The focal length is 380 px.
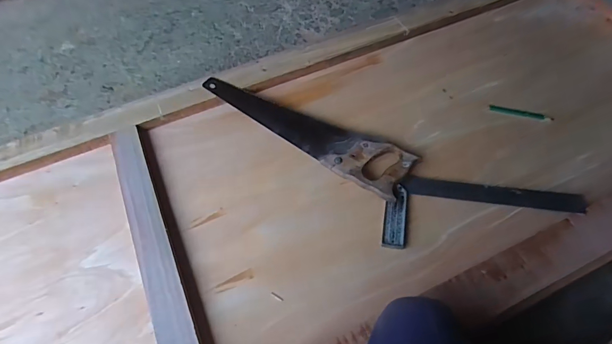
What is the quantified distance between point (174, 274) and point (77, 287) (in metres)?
0.187

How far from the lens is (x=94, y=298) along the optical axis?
666mm

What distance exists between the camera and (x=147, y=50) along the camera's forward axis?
3.655 ft

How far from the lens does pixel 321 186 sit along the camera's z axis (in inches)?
28.98

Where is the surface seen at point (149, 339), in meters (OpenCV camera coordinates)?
(-0.257, 0.275, 0.621)

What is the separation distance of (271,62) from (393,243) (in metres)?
0.535

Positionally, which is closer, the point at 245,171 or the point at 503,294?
the point at 503,294

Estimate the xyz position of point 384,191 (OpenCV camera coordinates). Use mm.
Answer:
(151, 38, 725)

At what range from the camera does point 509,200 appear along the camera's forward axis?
72.1 centimetres

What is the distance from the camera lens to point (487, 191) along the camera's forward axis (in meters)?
0.729

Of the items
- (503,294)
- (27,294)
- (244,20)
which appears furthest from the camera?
(244,20)

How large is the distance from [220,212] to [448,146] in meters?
0.495

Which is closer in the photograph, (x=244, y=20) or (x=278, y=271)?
(x=278, y=271)

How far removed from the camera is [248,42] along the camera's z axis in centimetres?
112.4

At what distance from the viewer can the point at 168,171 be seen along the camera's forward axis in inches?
31.18

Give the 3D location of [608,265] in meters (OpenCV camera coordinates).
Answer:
(0.564, 0.175, 0.707)

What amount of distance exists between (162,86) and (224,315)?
67.9 centimetres

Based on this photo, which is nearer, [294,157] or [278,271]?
[278,271]

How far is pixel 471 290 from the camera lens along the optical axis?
2.011ft

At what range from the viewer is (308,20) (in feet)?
3.842

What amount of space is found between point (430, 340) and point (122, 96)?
3.088 feet

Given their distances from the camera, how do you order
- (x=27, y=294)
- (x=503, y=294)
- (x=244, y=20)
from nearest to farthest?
(x=503, y=294) < (x=27, y=294) < (x=244, y=20)

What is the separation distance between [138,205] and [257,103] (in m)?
0.338
